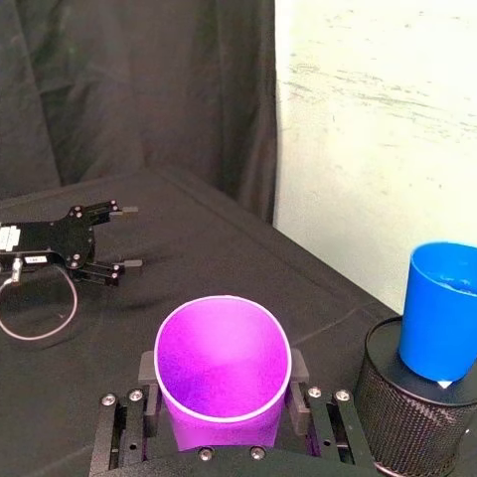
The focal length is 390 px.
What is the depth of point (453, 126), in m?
0.60
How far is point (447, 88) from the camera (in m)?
0.59
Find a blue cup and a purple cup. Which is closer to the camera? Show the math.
Blue cup: pixel (453, 309), depth: about 23.0 cm
Purple cup: pixel (222, 375), depth: about 17.8 cm
Depths: 17.8 < 23.0
Answer: purple cup
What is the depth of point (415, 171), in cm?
67.9
